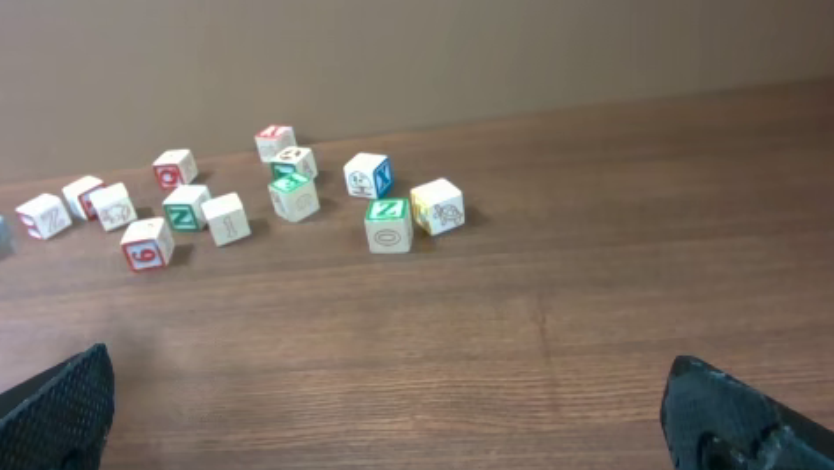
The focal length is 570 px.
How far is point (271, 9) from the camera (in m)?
0.574
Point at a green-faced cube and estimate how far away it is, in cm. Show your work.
Location: (387, 222)
Opposite edges: (388, 199), (388, 252)
Size in the image = 252 - 199 = 53 px
True size: about 4.0 cm
Distance from the camera = focal length * true size / size in the image = 570 * 4.0 / 53 = 43.0 cm
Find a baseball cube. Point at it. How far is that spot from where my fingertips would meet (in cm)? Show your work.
Where the fingertips would meet: pixel (387, 384), depth: about 9.5 cm
Baseball cube: pixel (435, 196), depth: about 44.1 cm
Ahead = object depth - fingertip depth = 44.1 - 9.5 = 34.6 cm
Right of the fingertips: about 3.6 cm
Down from the fingertips: about -1.8 cm
Straight-line distance = sqrt(ahead^2 + right^2 + down^2) = sqrt(34.6^2 + 3.6^2 + (-1.8)^2) = 34.8 cm
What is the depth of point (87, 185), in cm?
55.5
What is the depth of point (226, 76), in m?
0.608
